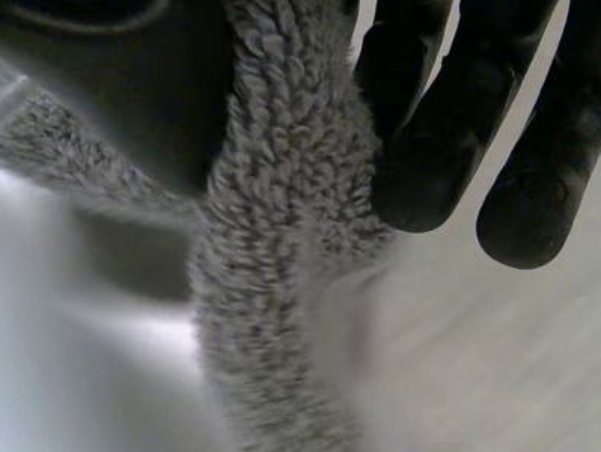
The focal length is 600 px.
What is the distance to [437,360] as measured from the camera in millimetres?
591

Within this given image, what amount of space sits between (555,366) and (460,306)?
0.350 ft

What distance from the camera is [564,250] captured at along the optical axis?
0.54 metres

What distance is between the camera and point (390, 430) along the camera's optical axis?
23.90 inches

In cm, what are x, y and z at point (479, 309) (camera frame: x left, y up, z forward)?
(-17.8, -8.3, 57.5)

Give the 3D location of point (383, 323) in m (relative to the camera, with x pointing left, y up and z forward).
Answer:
(-0.089, -0.105, 0.630)

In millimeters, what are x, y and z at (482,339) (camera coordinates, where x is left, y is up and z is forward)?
(-179, -112, 569)

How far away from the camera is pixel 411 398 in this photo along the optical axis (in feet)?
1.97

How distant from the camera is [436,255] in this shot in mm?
610

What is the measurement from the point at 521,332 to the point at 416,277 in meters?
0.12

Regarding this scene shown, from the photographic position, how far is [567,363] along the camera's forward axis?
52.3 centimetres

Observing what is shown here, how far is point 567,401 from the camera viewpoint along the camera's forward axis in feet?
1.70

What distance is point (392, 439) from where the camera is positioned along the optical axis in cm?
60.5

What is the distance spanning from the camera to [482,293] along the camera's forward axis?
0.58 m
